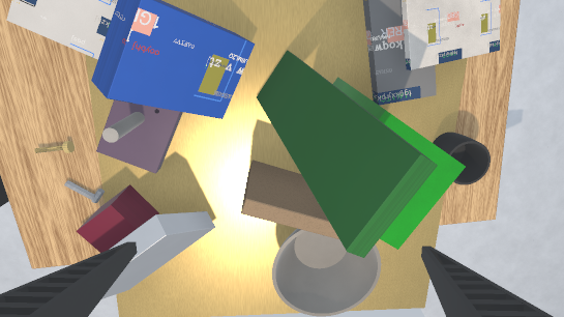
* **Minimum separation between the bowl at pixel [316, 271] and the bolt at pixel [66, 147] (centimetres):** 23
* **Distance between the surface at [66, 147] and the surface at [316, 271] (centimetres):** 30
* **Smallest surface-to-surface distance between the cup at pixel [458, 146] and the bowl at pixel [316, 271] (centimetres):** 10
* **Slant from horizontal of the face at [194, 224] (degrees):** 90
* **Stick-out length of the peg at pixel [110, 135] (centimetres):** 6
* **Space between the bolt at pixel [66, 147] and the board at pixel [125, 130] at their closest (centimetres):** 3
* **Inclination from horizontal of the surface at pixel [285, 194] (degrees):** 90
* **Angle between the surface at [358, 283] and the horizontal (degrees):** 67
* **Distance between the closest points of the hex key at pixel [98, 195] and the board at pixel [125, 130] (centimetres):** 5
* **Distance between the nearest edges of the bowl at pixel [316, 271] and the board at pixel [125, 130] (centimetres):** 15
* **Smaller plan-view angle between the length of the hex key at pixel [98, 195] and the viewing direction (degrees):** 51
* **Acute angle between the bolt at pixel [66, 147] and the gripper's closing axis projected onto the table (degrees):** 5
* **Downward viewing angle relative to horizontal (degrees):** 70
